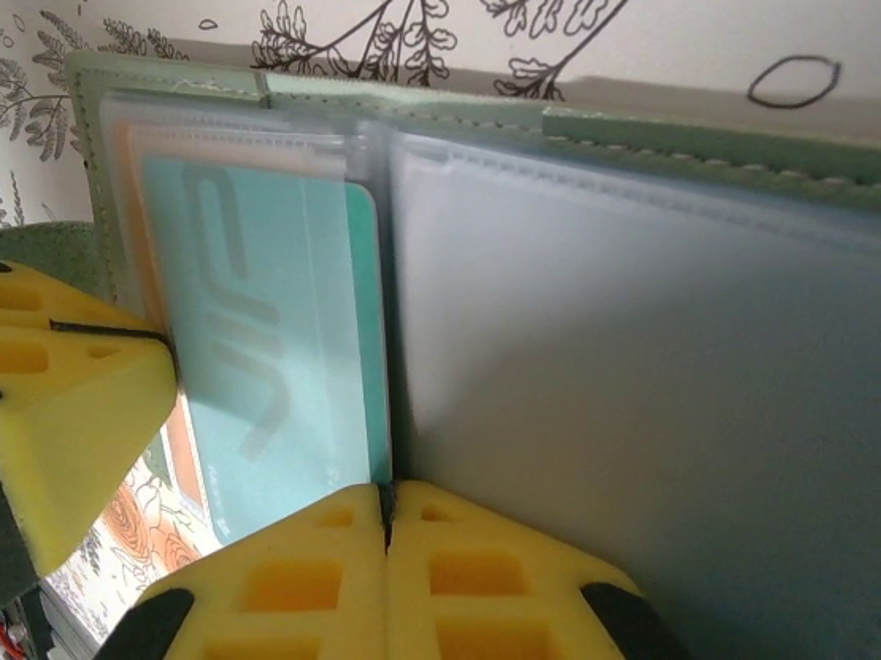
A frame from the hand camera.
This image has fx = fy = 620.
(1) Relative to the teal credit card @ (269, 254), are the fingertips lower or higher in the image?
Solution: lower
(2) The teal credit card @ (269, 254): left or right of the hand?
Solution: left
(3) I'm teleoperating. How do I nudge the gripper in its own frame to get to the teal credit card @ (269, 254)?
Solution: left by 0.7 inches, up by 1.4 inches, forward by 0.7 inches
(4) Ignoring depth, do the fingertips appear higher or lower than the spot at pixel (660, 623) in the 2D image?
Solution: higher
